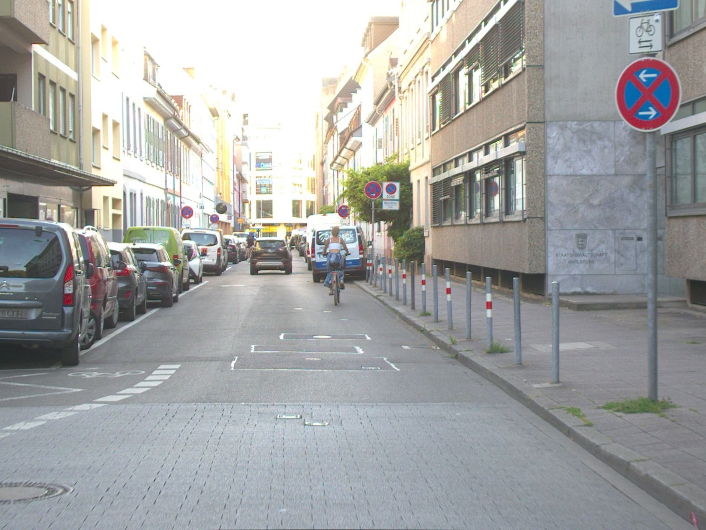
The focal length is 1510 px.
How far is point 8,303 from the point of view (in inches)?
709

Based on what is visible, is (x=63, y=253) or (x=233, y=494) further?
(x=63, y=253)

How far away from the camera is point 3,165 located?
33.4m

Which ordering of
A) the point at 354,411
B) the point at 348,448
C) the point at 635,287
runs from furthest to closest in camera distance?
the point at 635,287
the point at 354,411
the point at 348,448

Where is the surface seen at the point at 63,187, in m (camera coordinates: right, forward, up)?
(-8.03, 41.85, 2.15)

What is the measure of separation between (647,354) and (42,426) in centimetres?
803

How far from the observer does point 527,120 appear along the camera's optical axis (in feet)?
106

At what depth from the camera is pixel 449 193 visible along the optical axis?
51.2 meters

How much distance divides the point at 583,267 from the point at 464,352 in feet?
35.8

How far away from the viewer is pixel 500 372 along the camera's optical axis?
16797 mm

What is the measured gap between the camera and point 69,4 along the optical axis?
1712 inches

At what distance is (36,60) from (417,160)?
24.3 m

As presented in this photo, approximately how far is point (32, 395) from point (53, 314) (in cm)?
322

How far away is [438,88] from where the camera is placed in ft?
179

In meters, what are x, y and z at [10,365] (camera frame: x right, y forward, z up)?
(-4.29, 18.88, -1.24)

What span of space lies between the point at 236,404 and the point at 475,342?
737 cm

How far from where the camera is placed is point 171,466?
10077 millimetres

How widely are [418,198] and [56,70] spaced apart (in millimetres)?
22183

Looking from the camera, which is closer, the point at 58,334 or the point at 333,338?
the point at 58,334

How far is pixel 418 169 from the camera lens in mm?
60897

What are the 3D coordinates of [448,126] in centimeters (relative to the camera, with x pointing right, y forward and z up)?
(324, 5128, 467)

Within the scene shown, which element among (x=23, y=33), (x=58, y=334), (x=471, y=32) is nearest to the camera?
(x=58, y=334)

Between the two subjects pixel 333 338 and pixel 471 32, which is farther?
pixel 471 32
